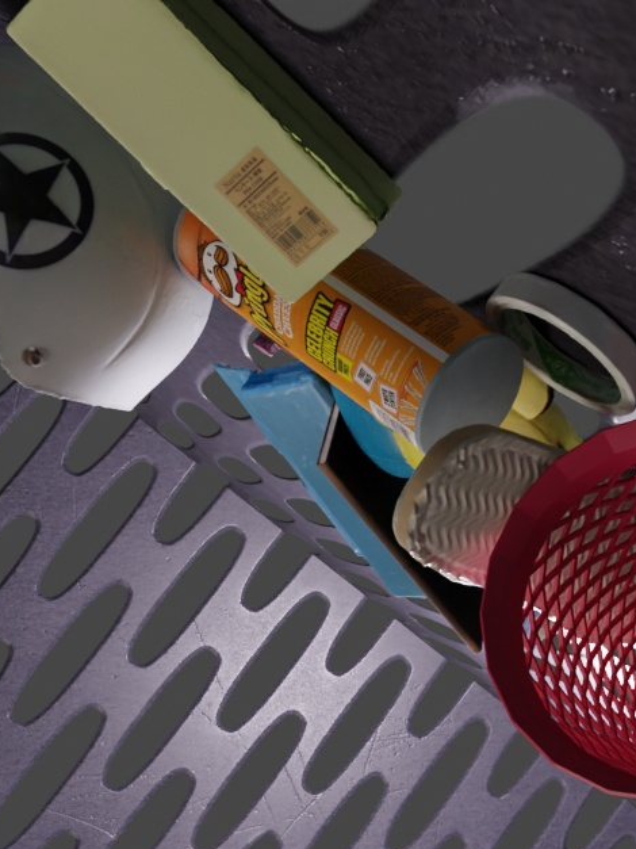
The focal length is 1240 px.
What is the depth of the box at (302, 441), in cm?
99.2
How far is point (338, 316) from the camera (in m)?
0.653
